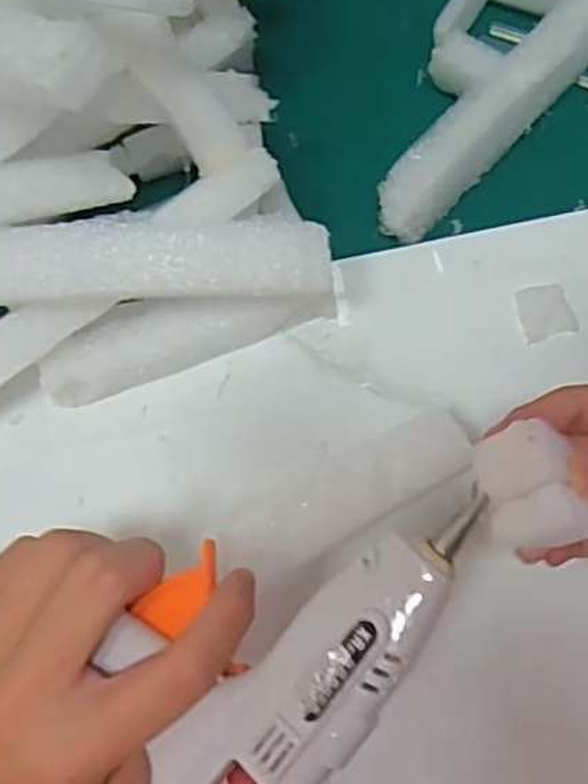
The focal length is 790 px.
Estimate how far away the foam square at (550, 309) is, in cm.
41.0
